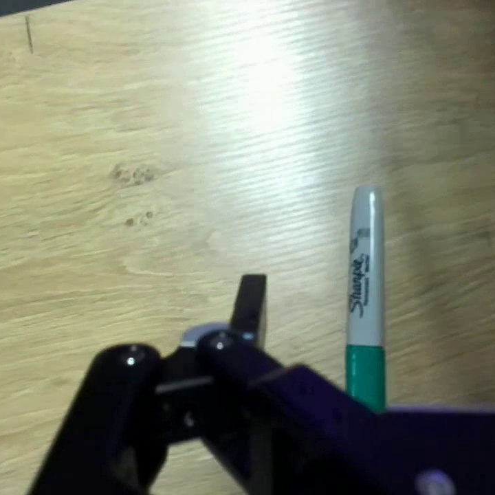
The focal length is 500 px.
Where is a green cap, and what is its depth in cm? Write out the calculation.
Position in the image: (366, 374)
Edge pixels: (346, 379), (385, 377)
Apparent span = sqrt((385 - 346)^2 + (379 - 377)^2) = 39 px
True span ≈ 2.1 cm
Distance = focal length * true span / apparent span = 500 * 2.1 / 39 = 26.9 cm
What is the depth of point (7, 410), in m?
0.276
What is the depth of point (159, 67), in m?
0.307
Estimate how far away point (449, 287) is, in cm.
27.7
